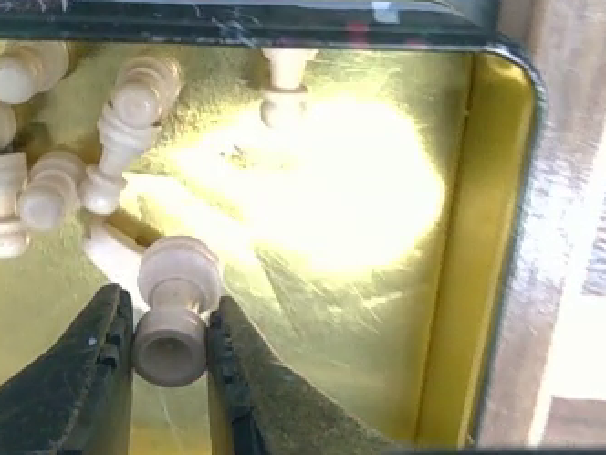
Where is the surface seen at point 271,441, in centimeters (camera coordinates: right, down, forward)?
(-0.3, 2.1, 7.8)

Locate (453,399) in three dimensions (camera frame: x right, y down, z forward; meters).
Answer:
(0.037, 0.043, 0.207)

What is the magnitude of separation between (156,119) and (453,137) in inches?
3.10

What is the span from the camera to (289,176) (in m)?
0.212

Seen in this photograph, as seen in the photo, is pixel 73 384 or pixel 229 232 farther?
pixel 229 232

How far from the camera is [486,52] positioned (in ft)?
0.496

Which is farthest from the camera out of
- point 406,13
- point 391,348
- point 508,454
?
point 391,348

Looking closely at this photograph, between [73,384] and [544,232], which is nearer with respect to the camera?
[73,384]

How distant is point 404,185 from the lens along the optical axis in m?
0.215

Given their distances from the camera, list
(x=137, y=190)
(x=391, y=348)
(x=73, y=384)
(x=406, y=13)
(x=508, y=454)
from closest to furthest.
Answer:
(x=508, y=454)
(x=73, y=384)
(x=406, y=13)
(x=137, y=190)
(x=391, y=348)

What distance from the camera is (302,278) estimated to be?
8.83 inches

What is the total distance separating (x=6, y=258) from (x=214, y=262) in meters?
0.090

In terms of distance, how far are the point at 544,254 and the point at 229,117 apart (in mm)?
85

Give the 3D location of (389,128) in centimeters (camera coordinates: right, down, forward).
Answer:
(2.2, -2.5, 20.9)

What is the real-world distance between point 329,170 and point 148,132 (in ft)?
0.165

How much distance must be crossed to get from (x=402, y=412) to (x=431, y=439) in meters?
0.018

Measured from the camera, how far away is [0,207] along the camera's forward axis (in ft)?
0.638

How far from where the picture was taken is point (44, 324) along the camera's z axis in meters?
0.225

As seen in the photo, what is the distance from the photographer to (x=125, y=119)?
17.6 cm

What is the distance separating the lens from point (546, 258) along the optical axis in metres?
0.202

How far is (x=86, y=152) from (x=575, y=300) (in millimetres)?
130

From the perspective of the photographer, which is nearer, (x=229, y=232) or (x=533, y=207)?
(x=533, y=207)

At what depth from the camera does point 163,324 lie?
128 millimetres
